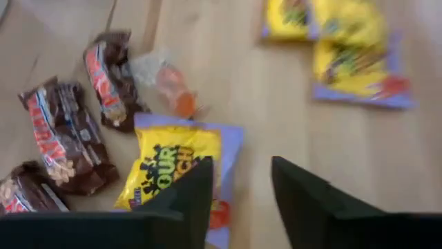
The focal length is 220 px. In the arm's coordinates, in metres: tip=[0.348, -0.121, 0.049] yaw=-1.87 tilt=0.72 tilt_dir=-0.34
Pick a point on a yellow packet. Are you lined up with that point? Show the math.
Yellow packet: at (173, 162)
Where the gripper would land, going straight down: (234, 181)
Gap right in the picture: about -0.042 m
Gap up in the picture: about 0.010 m
Picture right, in the arm's axes = (cos(yaw), sin(yaw)) = (cos(-1.87), sin(-1.87)) = (-0.295, -0.956)
Picture up, in the arm's axes = (-sin(yaw), cos(yaw)) = (0.956, -0.295)
Move = gap right * picture right + gap up * picture up = -0.042 * (-0.295, -0.956) + 0.010 * (0.956, -0.295) = (0.022, 0.037) m
Target = tip + move = (0.348, -0.121) + (0.022, 0.037) = (0.370, -0.084) m
Distance to move = sqrt(0.022^2 + 0.037^2) = 0.043 m
Lined up (within 0.02 m)? 0.043 >= 0.02, so no
